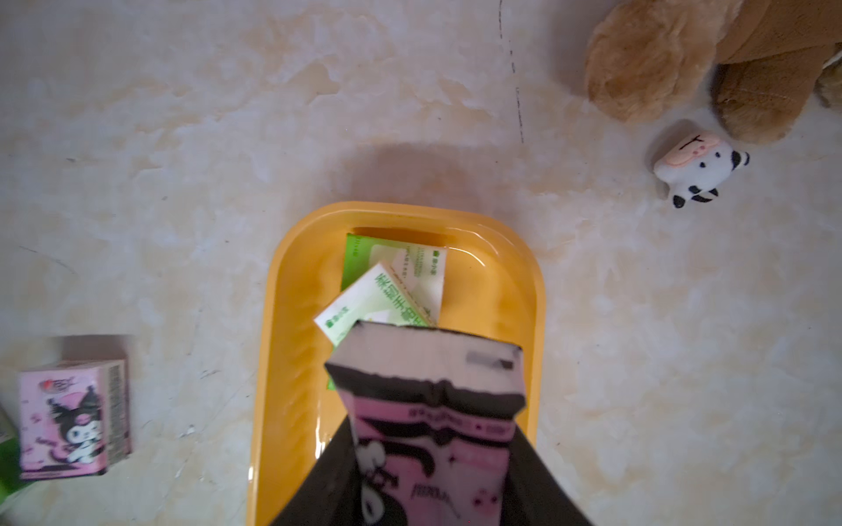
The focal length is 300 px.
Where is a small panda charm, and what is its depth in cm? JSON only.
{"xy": [697, 171], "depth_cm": 22.5}
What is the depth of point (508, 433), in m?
0.066
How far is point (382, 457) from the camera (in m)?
0.068
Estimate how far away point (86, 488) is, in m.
0.234
